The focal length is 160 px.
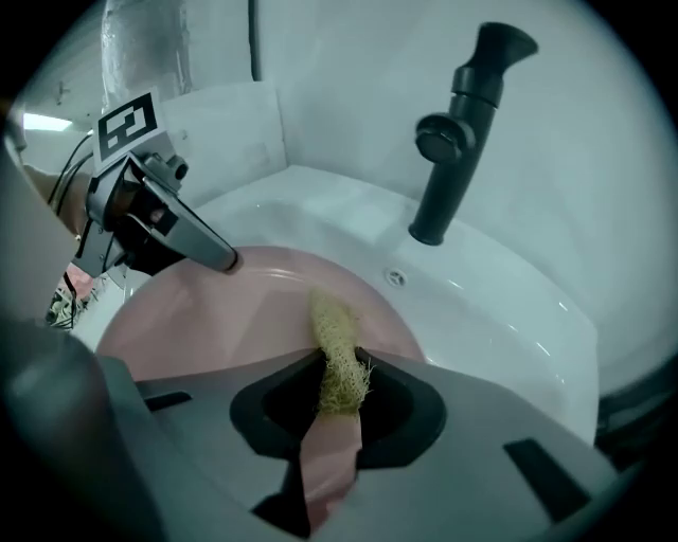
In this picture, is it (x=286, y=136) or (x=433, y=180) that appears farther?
(x=286, y=136)

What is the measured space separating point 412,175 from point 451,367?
0.925ft

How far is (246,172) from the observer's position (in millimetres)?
319

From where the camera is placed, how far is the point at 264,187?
0.927 ft

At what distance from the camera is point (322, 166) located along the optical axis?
1.042ft

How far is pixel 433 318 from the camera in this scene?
16.3 centimetres

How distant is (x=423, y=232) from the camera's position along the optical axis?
17.0 centimetres

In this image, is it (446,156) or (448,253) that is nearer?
(446,156)

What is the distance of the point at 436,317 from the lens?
0.16 m

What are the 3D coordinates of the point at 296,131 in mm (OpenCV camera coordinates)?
(-104, -326, 298)

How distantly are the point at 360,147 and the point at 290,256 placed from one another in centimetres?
23.7

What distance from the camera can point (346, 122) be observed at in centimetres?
22.2

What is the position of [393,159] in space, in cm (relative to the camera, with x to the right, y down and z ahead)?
(8.5, -17.8, 21.8)

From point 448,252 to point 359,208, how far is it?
0.13 m

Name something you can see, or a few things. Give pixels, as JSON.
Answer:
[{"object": "tap", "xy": [461, 128]}, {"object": "pink plate", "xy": [202, 312]}, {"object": "sponge", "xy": [336, 355]}]

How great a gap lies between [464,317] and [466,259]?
66 mm

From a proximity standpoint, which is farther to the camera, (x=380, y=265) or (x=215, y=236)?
(x=380, y=265)

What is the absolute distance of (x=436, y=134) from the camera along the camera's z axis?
0.176 ft
